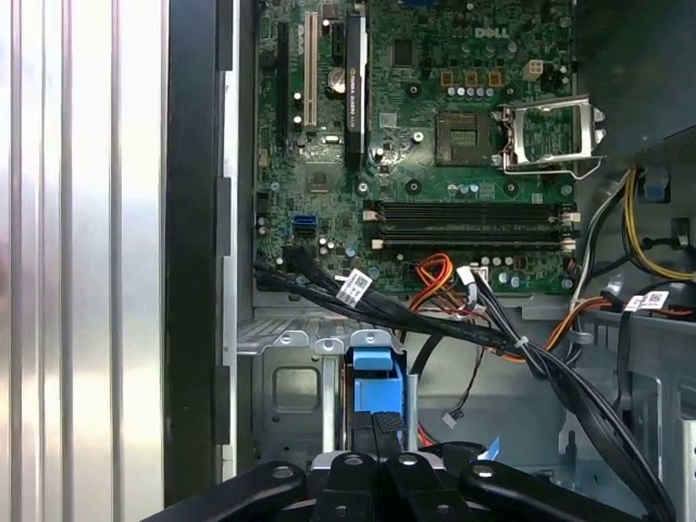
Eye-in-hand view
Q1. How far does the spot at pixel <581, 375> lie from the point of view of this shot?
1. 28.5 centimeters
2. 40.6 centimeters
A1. 1

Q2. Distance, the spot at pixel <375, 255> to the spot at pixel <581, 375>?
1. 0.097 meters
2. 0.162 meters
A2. 2

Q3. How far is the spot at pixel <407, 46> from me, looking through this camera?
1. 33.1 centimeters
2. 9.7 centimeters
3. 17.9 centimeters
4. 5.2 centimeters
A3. 1

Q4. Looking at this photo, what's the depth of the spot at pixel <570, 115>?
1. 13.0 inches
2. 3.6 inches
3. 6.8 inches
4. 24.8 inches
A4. 1

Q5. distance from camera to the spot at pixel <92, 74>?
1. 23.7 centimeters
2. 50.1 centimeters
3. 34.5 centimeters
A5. 3

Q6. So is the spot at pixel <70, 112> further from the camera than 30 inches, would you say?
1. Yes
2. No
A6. 2

